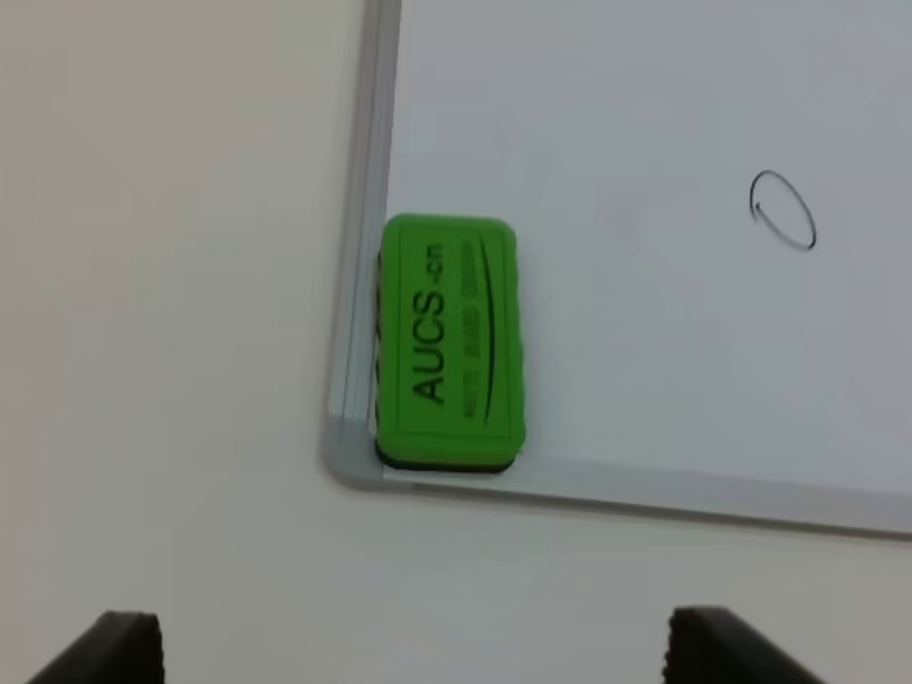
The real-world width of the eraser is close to 59 mm.
